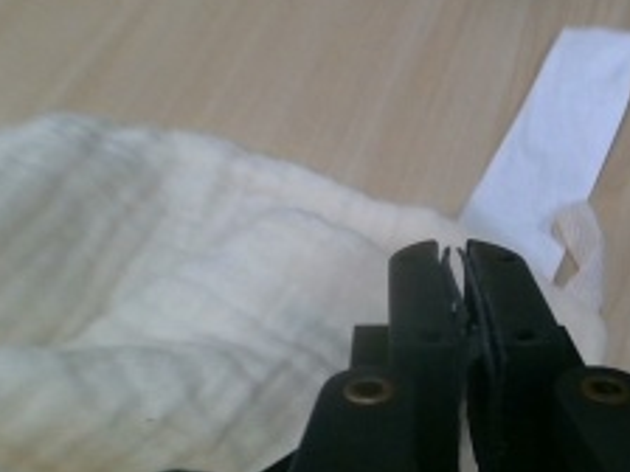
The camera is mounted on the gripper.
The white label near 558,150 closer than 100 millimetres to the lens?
No.
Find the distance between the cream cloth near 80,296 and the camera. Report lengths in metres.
0.152 metres.
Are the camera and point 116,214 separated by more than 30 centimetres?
No.
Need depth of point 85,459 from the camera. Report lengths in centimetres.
13.3 centimetres.
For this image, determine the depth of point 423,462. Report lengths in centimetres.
7.6 centimetres.
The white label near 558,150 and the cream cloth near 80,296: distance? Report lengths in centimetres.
13.5 centimetres.
